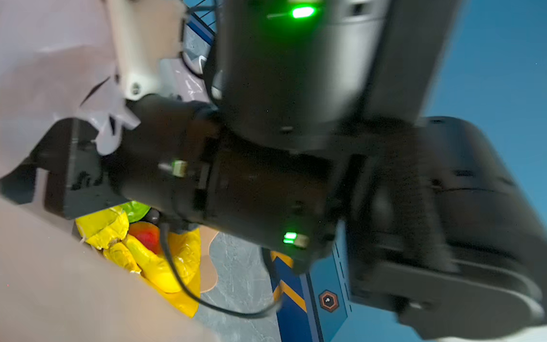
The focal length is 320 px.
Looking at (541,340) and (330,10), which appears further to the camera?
(541,340)

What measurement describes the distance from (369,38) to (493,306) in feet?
0.29

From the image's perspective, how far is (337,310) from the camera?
793mm

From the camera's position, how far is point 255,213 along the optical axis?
0.450ft

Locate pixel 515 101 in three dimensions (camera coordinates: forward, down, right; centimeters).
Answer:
(74.1, -12.6, 45.3)

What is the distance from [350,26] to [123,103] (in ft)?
0.34

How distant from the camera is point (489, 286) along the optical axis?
11.6cm

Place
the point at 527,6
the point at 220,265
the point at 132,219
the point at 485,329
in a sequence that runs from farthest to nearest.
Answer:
the point at 527,6
the point at 220,265
the point at 132,219
the point at 485,329

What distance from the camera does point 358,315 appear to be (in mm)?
780

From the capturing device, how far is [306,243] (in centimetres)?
13.8

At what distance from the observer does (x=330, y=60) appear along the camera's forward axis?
0.09 m

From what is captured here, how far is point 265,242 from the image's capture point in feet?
0.47

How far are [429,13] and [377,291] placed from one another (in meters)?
0.08

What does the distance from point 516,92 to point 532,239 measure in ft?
2.42

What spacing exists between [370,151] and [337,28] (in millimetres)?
47

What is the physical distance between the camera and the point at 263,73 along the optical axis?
0.321ft

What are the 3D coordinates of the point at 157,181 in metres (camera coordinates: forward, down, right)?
(0.140, 0.004, -0.054)

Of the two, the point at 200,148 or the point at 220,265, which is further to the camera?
the point at 220,265

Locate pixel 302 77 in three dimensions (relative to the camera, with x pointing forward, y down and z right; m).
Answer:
(0.096, -0.025, 0.007)

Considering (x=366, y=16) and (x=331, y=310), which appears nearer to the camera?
(x=366, y=16)

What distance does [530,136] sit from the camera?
2.380ft

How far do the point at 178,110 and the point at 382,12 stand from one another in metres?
0.09

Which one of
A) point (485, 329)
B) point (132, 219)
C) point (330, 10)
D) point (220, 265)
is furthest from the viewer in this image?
point (220, 265)
